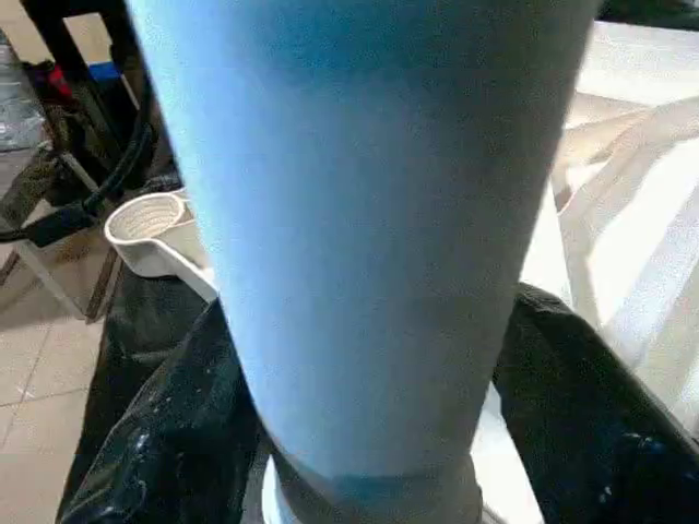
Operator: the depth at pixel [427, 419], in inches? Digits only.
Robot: 2.6
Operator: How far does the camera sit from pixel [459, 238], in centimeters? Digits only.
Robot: 4.8
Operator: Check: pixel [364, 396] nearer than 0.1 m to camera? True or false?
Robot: True
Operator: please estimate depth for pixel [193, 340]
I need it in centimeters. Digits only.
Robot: 7.0
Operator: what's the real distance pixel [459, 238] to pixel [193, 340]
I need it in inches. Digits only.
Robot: 1.8
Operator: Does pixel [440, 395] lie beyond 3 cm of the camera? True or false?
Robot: True
